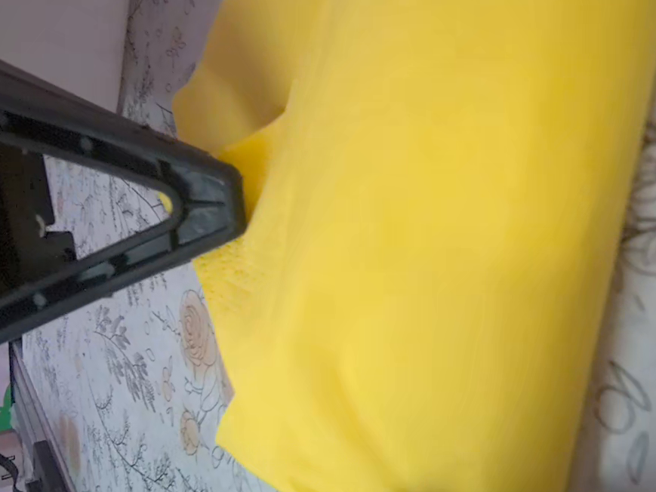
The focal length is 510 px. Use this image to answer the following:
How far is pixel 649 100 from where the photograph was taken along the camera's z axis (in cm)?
6.0

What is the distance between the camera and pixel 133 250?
12.3 cm

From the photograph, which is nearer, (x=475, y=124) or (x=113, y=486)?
(x=475, y=124)

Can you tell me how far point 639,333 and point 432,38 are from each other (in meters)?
0.05

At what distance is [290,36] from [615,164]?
0.10 m

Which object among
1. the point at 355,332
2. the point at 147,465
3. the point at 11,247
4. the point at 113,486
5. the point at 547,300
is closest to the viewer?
the point at 547,300

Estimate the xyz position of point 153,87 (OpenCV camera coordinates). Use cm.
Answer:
(-6.8, -5.9, 22.2)

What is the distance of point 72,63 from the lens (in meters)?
0.23

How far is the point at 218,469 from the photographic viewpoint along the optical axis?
0.18 metres

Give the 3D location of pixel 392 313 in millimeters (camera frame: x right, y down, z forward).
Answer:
(11, 11, 82)

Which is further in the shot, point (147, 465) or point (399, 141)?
point (147, 465)

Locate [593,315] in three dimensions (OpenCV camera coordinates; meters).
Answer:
(0.036, 0.009, 0.064)

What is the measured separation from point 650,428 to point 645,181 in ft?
0.10

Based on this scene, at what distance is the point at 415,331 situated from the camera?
0.258 feet

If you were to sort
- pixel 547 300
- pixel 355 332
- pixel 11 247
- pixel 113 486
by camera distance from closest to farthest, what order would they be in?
pixel 547 300, pixel 355 332, pixel 11 247, pixel 113 486

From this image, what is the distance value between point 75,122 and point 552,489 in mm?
111

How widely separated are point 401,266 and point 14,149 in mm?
110

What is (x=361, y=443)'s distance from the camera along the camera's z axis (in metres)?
0.09

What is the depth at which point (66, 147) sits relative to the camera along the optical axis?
0.381 feet

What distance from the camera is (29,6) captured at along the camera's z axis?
21.6 cm

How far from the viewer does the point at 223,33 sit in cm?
16.3
